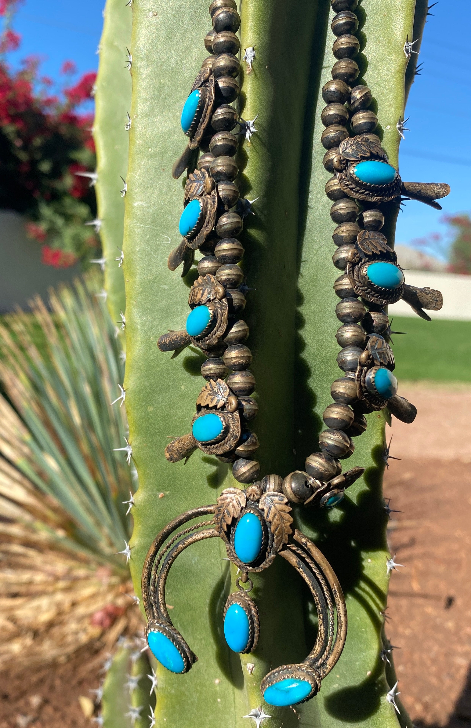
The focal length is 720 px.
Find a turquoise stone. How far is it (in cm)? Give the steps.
Position in the image: (237, 627)
Endpoints: (235, 603), (238, 651)
Size in pixels = sqrt((238 - 235)^2 + (651 - 603)^2) = 48 px
Actual size ≈ 1.6 cm
Depth = focal length * actual size / size in pixels = 720 * 1.6 / 48 = 24.0 cm
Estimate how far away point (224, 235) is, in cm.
24.5
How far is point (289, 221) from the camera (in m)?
0.274
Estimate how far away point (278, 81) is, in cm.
26.2
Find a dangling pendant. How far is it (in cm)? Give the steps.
Position in the image: (249, 552)
Endpoints: (181, 515), (325, 675)
Size in pixels = sqrt((325 - 181)^2 + (675 - 515)^2) = 215 px
Actual size ≈ 7.0 cm
Depth = focal length * actual size / size in pixels = 720 * 7.0 / 215 = 23.4 cm
